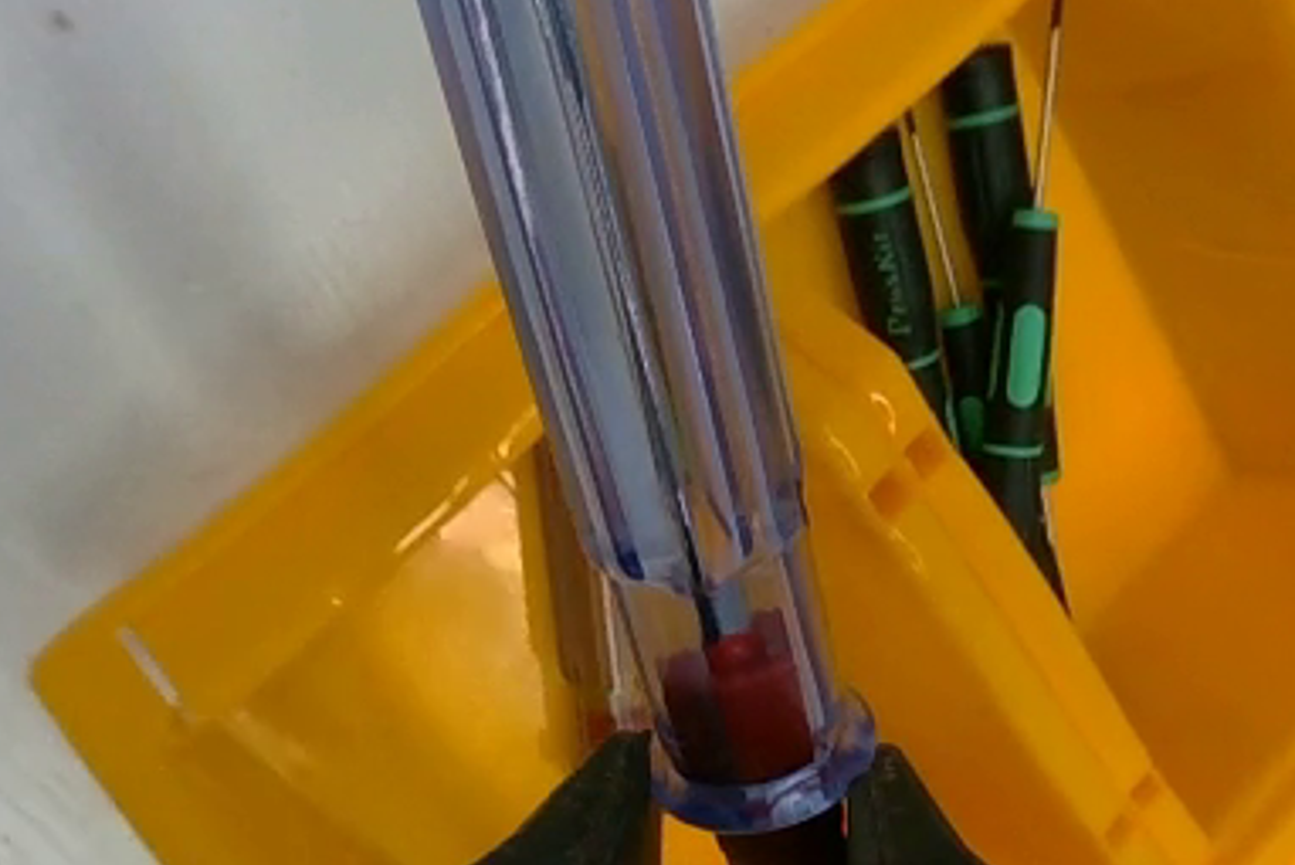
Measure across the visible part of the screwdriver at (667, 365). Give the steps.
Actual span: about 2.2 cm
Opposite edges: (538, 398), (774, 339)
Span in the image = sqrt((774 - 538)^2 + (398 - 339)^2) = 243 px
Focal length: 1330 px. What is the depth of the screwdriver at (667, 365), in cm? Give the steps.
Distance = focal length * actual span / span in the image = 1330 * 2.2 / 243 = 12.0 cm
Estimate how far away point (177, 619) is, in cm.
19.6
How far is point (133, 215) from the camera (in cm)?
21.4
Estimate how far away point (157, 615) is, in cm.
19.6
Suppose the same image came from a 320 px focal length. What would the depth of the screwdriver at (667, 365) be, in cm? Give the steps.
Distance = focal length * actual span / span in the image = 320 * 2.2 / 243 = 2.9 cm
